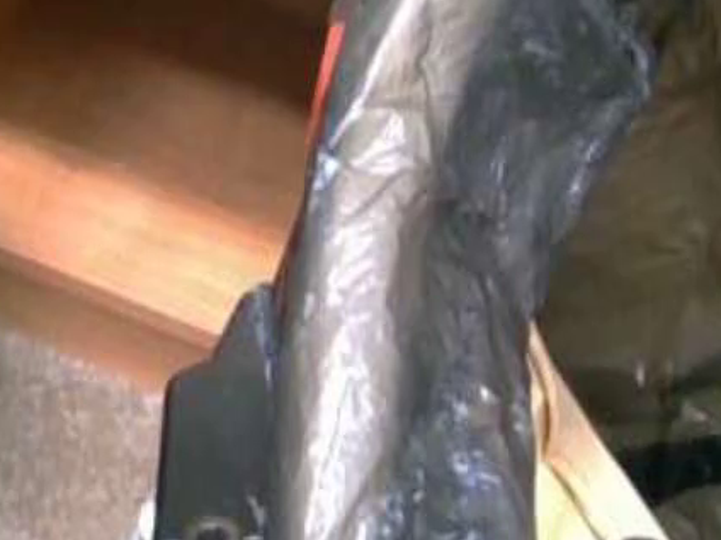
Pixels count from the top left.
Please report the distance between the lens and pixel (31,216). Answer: 470 millimetres
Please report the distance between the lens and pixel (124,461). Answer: 471 millimetres
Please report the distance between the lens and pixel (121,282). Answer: 463 millimetres
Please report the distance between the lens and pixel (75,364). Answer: 498 millimetres
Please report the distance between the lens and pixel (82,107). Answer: 531 millimetres
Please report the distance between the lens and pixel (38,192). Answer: 481 millimetres
